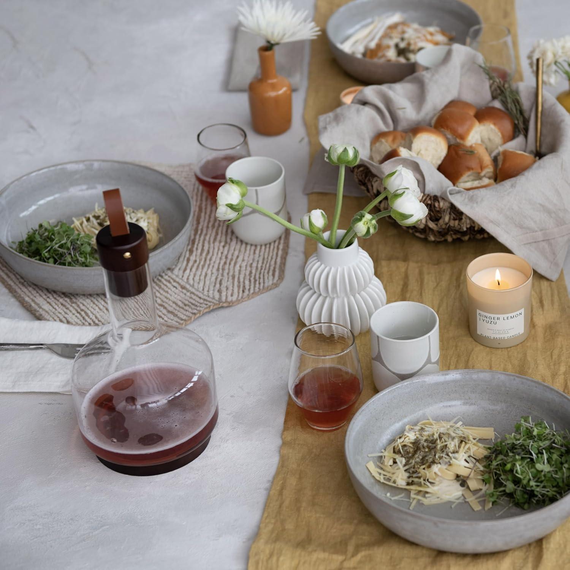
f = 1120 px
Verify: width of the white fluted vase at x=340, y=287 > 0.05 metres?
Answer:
yes
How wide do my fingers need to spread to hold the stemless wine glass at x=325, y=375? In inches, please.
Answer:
2.9
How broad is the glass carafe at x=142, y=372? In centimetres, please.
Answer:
14.1
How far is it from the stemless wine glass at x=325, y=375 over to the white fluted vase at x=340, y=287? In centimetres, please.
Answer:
16.2
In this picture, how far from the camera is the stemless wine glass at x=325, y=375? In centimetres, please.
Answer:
112.8
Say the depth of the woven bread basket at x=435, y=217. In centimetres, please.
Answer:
134.3
